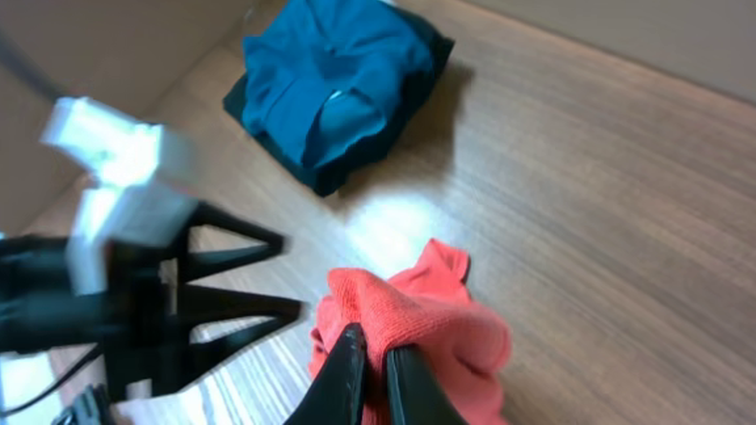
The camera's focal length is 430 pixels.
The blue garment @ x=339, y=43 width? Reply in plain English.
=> The real-world width of the blue garment @ x=339, y=43 is close to 23.6 cm.
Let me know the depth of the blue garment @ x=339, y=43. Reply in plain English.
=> The camera is separated from the blue garment @ x=339, y=43 by 53.4 cm.
